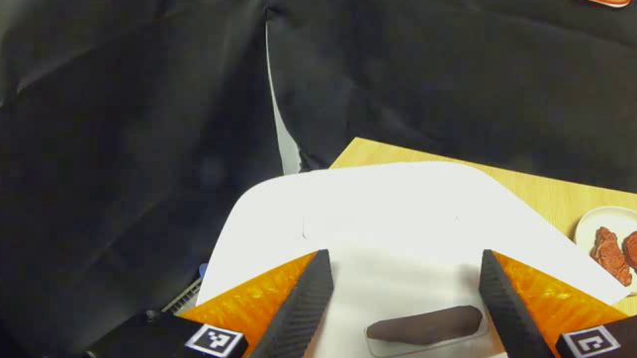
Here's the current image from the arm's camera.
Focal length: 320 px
Estimate the camera's range to the point at x=328, y=95. Report lengths in cm.
Answer: 81.7
Assess if the point at x=348, y=134 is at a larger distance from the camera than the point at x=205, y=12.
Answer: Yes.
Depth reading at the point at x=536, y=89, in cm?
Answer: 46.2
Tell me which of the point at x=186, y=263 and the point at x=280, y=129 sits nearer to the lens.
Answer: point at x=186, y=263
